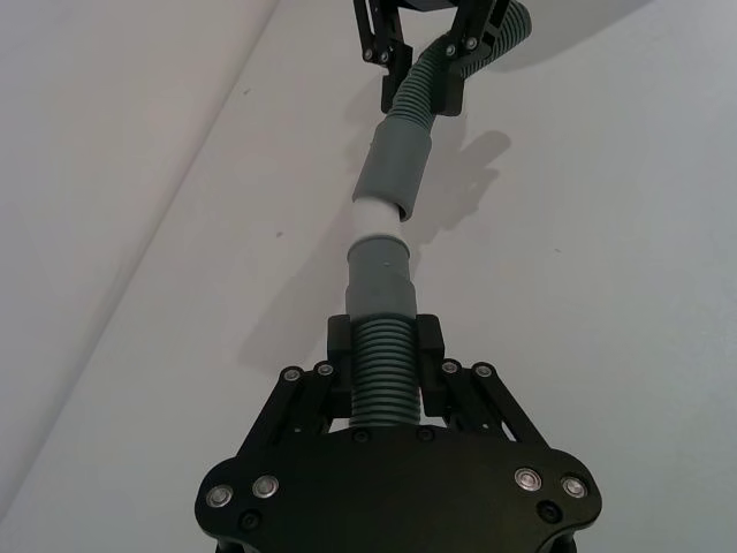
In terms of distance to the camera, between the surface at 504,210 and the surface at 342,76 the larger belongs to the surface at 342,76.
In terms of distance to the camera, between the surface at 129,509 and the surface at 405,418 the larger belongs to the surface at 129,509.
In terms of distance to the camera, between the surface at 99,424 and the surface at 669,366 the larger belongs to the surface at 99,424.
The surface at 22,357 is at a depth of 33.3 cm.
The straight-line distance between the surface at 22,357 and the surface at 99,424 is 11.7 cm.
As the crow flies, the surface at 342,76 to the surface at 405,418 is 39.1 cm.
